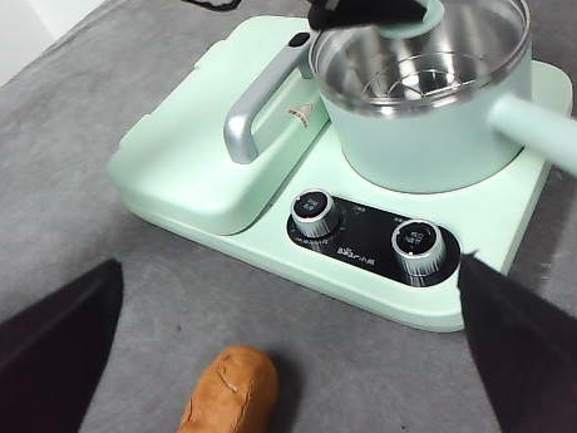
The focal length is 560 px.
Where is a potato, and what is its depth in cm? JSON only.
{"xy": [230, 400], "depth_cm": 36.4}
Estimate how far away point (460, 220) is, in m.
0.40
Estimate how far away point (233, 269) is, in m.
0.50
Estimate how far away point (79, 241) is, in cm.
59.3
